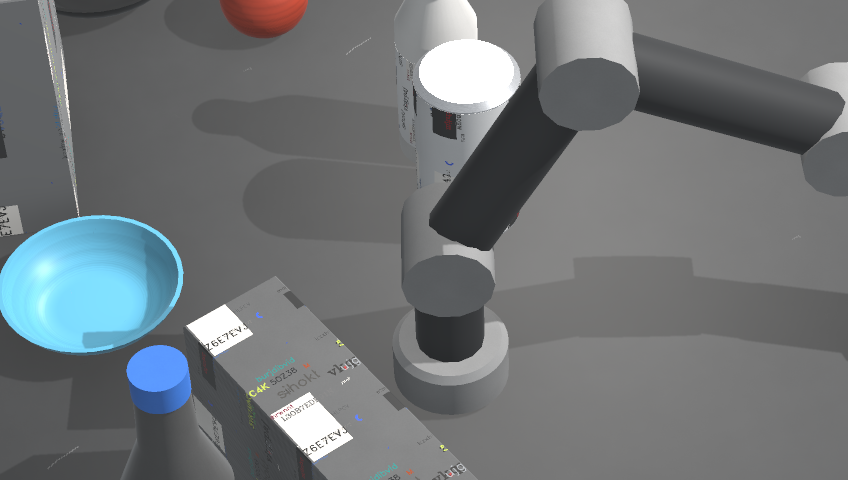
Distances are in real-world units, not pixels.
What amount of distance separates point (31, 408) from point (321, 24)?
38.1 centimetres

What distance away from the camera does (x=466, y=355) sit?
1.461m

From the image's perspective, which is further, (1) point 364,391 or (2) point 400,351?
(2) point 400,351

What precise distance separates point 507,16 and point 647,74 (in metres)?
0.422

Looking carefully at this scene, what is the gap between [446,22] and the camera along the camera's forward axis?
1.541 metres

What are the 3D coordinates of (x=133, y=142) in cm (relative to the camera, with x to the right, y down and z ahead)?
(-19.4, -6.5, 164.8)

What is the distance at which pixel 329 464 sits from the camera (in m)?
1.270

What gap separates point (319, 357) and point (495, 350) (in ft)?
0.577

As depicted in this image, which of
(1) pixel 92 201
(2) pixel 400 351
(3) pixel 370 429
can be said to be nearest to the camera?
(3) pixel 370 429

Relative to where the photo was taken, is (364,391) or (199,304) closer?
(364,391)

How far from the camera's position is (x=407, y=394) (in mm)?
1479

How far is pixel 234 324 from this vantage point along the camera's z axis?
133.9 centimetres

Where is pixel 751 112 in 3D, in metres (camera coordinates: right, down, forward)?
(0.180, -0.070, 1.359)

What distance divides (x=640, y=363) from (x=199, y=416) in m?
0.283

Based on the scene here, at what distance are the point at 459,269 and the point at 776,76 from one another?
0.208 metres

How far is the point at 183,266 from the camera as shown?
156.9 cm

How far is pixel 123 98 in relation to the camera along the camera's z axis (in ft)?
5.506

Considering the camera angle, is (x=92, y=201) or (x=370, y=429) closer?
(x=370, y=429)

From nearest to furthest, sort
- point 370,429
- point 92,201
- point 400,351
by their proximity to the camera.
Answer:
point 370,429, point 400,351, point 92,201

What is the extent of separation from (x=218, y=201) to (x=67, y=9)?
0.643 feet

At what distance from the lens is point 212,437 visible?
4.554 ft

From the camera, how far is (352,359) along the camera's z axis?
1319 millimetres

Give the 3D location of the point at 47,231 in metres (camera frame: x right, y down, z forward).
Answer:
(-0.238, -0.005, 1.557)
